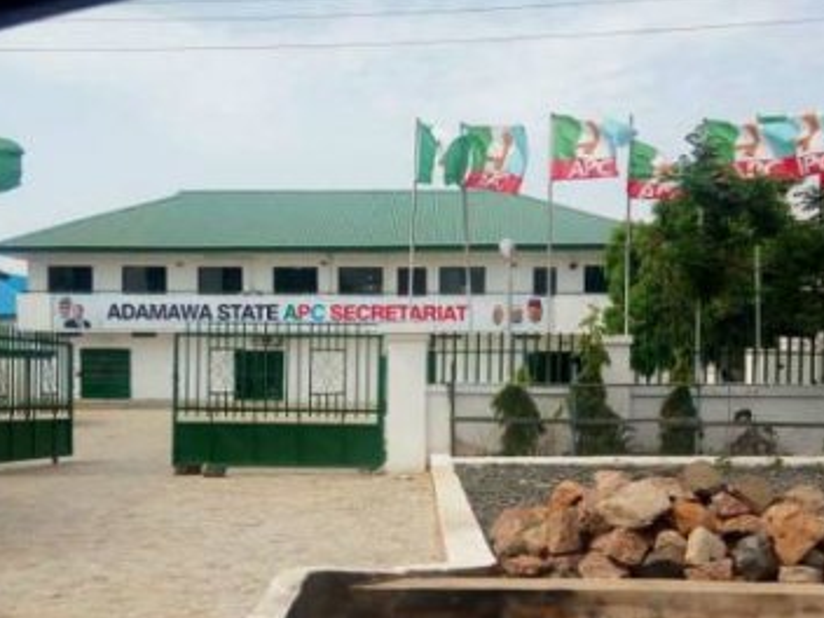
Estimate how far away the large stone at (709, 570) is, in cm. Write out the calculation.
Edge pixels: (684, 571), (733, 569)
Physical size ≈ 36.4 cm
Size in the image = √((733 − 684)² + (571 − 569)²) = 49 px
Focal length ≈ 1200 px
Distance from the camera = focal length × physical size ÷ size in the image = 1200 × 36.4 ÷ 49 = 891.4 cm
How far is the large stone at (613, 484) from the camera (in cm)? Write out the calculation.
Edge pixels: (592, 478), (631, 478)
Physical size ≈ 33.1 cm
Size in the image = 631 − 592 = 39 px
Distance from the camera = focal length × physical size ÷ size in the image = 1200 × 33.1 ÷ 39 = 1018.5 cm
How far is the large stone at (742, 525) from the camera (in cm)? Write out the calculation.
Edge pixels: (717, 531), (761, 521)
Physical size ≈ 35.8 cm
Size in the image = √((761 − 717)² + (531 − 521)²) = 45 px
Distance from the camera = focal length × physical size ÷ size in the image = 1200 × 35.8 ÷ 45 = 954.7 cm
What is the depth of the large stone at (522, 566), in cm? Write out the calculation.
Edge pixels: (499, 565), (551, 565)
Physical size ≈ 40.0 cm
Size in the image = 551 − 499 = 52 px
Distance from the camera = focal length × physical size ÷ size in the image = 1200 × 40.0 ÷ 52 = 923.1 cm
